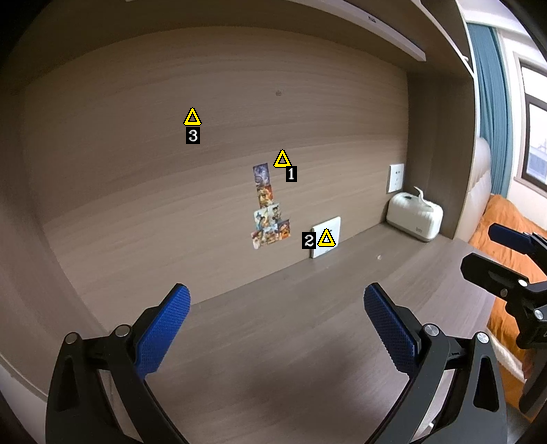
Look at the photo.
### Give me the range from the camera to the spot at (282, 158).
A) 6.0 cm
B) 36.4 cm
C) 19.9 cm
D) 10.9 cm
B

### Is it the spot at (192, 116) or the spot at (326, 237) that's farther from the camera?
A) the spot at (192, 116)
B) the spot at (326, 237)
B

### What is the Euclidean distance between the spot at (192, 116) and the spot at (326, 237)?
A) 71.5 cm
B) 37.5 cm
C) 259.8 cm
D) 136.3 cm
B

